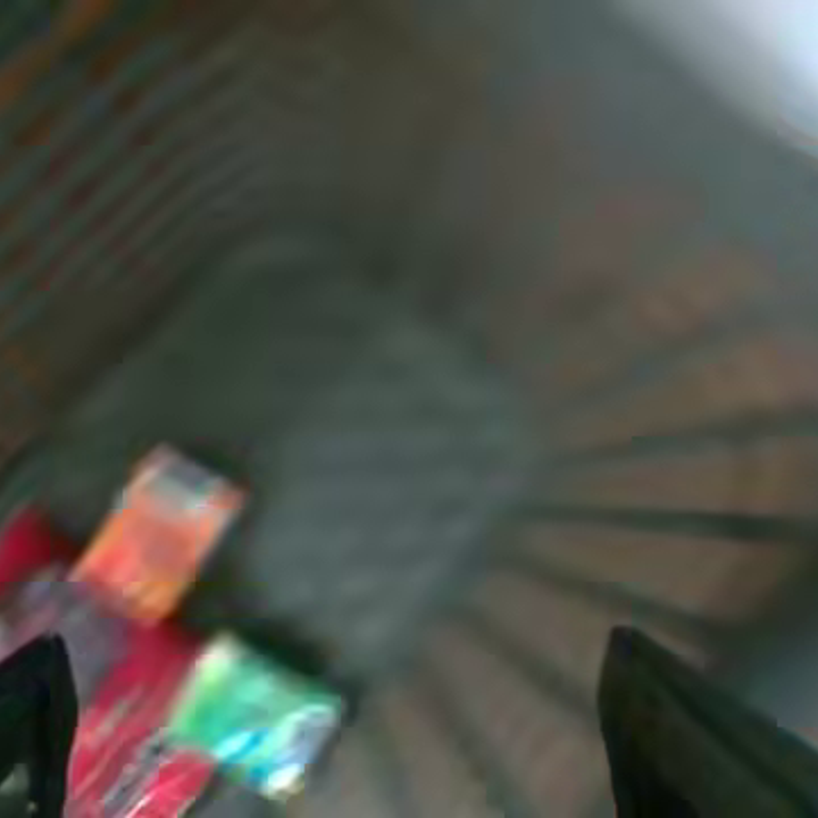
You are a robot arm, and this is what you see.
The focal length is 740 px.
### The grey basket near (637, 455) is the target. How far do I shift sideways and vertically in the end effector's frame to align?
right: 17.8 centimeters, then down: 15.0 centimeters

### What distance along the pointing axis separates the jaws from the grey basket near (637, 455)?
32.2 centimeters

